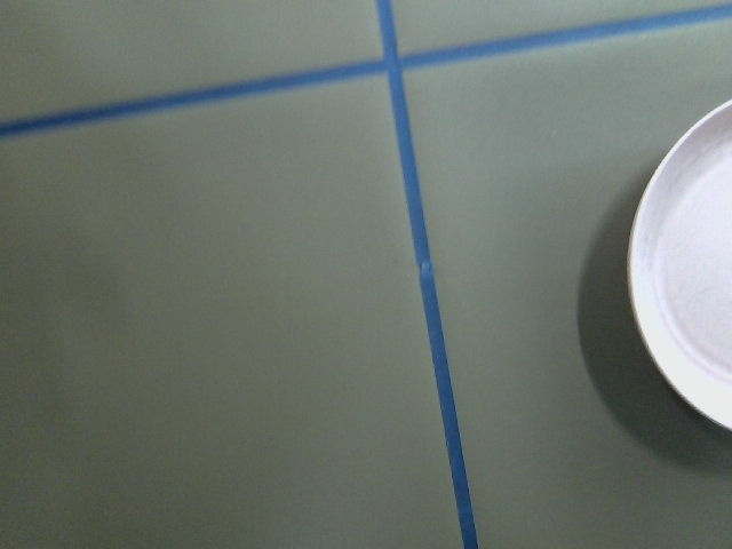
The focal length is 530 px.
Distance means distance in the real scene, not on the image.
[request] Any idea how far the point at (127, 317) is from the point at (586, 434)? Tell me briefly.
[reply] 317 millimeters
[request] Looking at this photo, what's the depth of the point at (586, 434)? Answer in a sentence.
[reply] The camera is 360 millimeters from the point at (586, 434).
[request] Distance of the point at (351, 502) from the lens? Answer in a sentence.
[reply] Its depth is about 359 millimeters.
